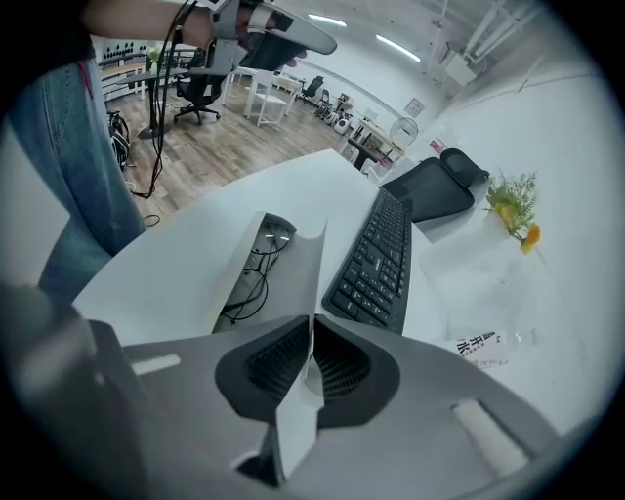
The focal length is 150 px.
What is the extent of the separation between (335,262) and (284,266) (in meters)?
0.08

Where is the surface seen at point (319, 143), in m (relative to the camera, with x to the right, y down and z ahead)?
(0.123, -1.847, 2.338)

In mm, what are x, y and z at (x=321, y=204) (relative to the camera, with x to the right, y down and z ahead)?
(17, -78, 273)

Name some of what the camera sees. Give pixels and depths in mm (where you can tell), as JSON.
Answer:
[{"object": "keyboard", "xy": [381, 259], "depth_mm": 247}, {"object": "glasses", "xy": [249, 284]}]

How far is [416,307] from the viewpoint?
0.870 ft

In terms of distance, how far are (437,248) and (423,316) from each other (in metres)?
0.18

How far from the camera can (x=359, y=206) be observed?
337 millimetres

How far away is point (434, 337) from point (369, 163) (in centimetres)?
206.6

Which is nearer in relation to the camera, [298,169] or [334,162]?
[298,169]

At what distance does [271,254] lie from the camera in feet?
0.59

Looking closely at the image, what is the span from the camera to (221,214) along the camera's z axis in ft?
0.56

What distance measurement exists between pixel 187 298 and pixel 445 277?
2.215 feet

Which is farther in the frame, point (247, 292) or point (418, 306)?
point (418, 306)

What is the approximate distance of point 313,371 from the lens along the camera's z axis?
13.6cm

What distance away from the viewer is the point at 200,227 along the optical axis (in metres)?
0.15

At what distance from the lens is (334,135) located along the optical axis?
306.9cm

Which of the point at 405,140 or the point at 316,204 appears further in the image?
the point at 405,140

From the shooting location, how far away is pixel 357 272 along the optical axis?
0.677ft
